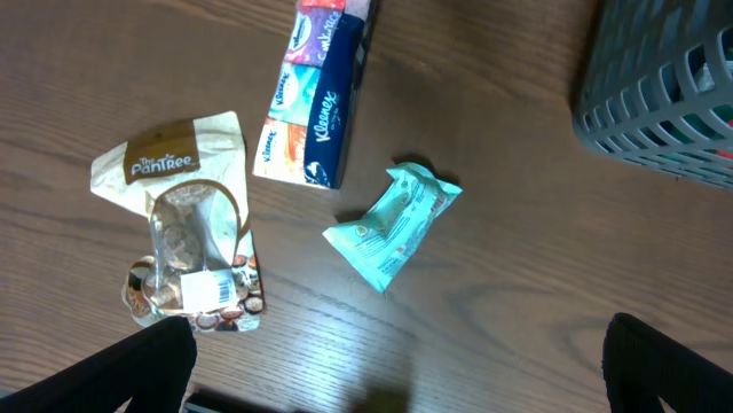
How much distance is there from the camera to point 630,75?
0.256 meters

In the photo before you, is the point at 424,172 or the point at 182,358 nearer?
the point at 182,358

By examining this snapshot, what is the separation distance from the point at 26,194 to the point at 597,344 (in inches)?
24.77

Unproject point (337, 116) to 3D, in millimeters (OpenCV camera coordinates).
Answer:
(-28, -82, 336)

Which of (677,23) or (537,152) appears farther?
(537,152)

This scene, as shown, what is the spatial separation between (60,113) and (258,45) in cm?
23.2

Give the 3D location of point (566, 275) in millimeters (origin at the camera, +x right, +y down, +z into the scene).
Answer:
(202, 70, 377)

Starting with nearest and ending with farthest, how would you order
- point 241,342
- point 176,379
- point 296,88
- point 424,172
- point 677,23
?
1. point 176,379
2. point 677,23
3. point 296,88
4. point 424,172
5. point 241,342

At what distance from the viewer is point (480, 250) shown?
38.2 cm

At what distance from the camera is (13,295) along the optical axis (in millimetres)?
405

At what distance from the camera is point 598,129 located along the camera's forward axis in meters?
0.317

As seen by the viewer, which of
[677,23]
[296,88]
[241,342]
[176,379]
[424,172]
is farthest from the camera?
[241,342]

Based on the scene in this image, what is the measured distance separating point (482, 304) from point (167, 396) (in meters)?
0.339

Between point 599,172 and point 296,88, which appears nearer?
point 296,88

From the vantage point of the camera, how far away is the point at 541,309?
37.8cm

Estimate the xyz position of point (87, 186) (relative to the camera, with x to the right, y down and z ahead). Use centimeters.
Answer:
(-30.7, -2.3, 40.2)

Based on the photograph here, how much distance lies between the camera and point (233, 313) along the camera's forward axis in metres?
0.380

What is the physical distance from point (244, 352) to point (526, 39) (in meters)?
0.440

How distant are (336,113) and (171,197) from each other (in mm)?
179

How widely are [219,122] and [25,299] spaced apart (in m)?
0.290

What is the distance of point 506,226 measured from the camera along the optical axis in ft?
1.249

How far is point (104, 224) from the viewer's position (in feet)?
1.314

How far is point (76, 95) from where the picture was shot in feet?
1.326
